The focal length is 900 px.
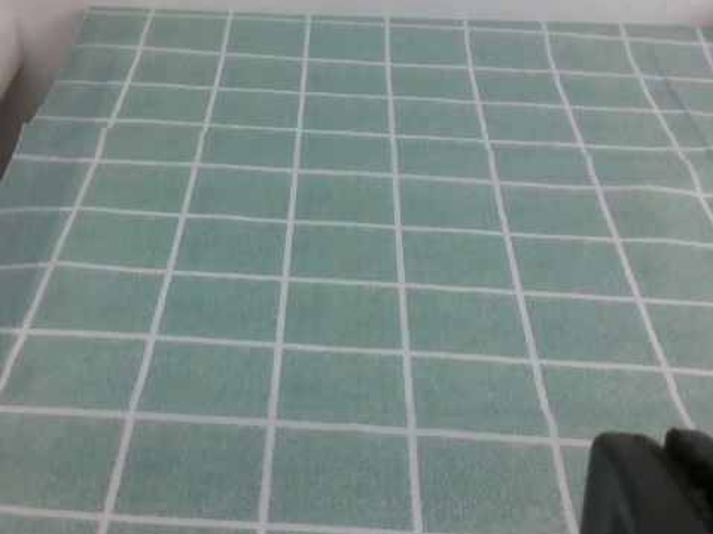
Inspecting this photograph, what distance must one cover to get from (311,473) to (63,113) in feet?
0.871

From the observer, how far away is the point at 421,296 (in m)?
0.404

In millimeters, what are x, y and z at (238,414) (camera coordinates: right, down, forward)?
(-44, 56, 341)

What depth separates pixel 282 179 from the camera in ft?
1.511

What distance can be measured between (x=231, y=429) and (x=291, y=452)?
2.4 cm

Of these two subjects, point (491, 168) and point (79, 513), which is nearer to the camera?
point (79, 513)

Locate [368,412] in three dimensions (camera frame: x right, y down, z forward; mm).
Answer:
(5, 56, 350)

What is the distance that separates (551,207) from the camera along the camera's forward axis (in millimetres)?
466

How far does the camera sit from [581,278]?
16.76 inches

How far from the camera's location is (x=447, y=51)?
584 mm

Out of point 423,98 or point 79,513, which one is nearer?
point 79,513

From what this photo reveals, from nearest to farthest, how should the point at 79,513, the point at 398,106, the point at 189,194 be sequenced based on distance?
the point at 79,513 < the point at 189,194 < the point at 398,106

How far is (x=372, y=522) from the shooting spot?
0.313 meters

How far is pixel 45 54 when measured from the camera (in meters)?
0.597

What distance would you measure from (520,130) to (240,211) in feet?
0.588

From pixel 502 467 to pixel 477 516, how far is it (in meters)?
0.025

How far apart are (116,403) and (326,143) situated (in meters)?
0.207

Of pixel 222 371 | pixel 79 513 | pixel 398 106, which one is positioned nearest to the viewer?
pixel 79 513

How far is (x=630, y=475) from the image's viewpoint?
0.102 meters

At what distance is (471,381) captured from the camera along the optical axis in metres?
0.368

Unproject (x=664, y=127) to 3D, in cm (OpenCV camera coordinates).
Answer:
(17.9, -8.2, 54.0)

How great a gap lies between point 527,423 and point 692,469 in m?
0.257
